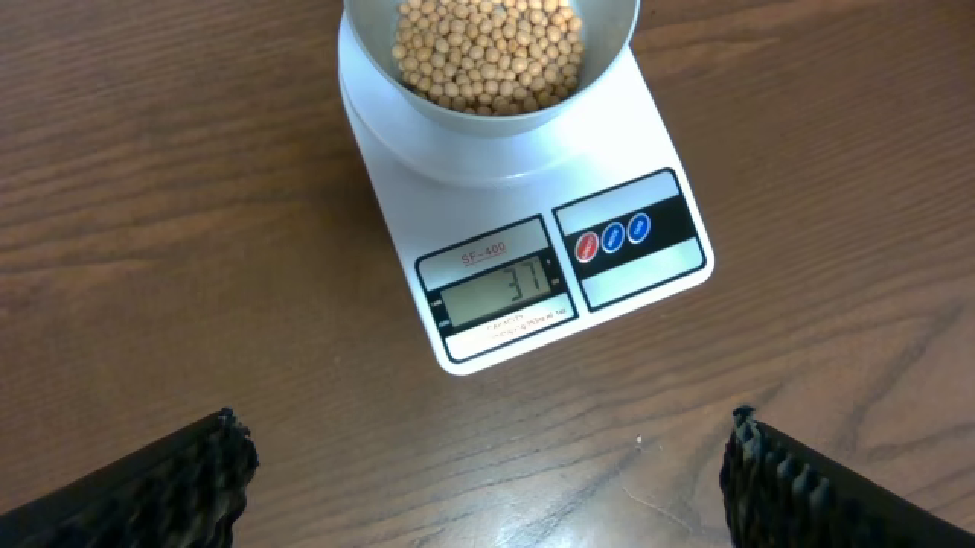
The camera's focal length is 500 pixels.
> By how much, and which way, is the bowl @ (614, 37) off to the side of the gripper? In millimeters, please. Digits only. Count right as positive.
52
> Robot, how far forward along the gripper's pointing direction is the bowl from your fingertips? In millimeters, please. Digits only.
159
> How far left/right must the TCP travel to sit in line with the scale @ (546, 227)? In millimeters, please. Digits only. Count right as positive.
28
> Tell me the distance from the viewpoint to the scale. In millimeters, please. Digits only.
253
> Quick one: in the hand's frame, is the bowl up or down from the tool line, and how far? In millimeters, please. Digits only. Positive means down.
-71
